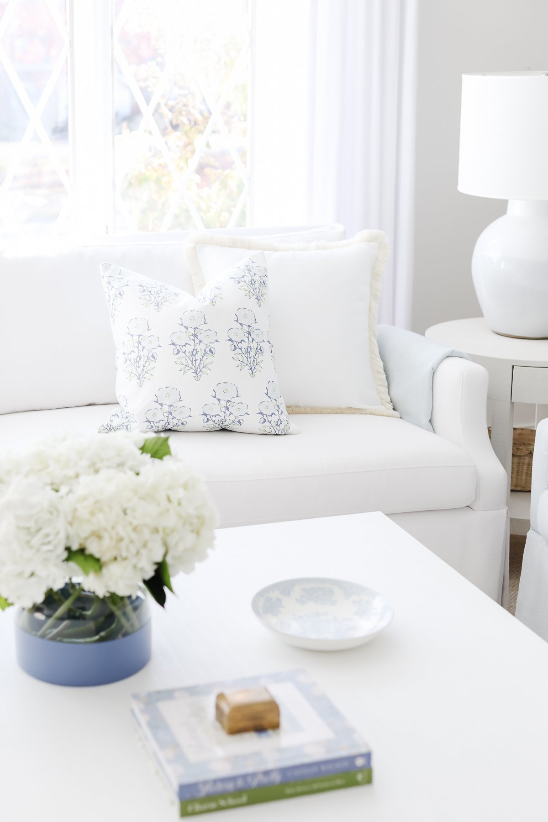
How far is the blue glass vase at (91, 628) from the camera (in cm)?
108.7
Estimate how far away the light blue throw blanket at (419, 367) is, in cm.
229.9
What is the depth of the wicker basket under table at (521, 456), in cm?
293.8
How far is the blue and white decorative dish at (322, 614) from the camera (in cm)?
126.8
